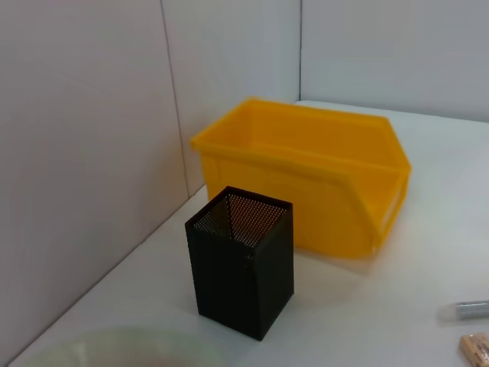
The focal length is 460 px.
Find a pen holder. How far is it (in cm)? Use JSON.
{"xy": [243, 261], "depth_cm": 38.4}
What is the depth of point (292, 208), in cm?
42.0
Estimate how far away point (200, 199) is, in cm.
65.0
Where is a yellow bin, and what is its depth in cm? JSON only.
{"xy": [306, 180], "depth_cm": 47.3}
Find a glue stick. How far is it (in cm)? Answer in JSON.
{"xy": [466, 310], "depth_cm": 43.3}
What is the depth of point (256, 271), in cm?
38.5
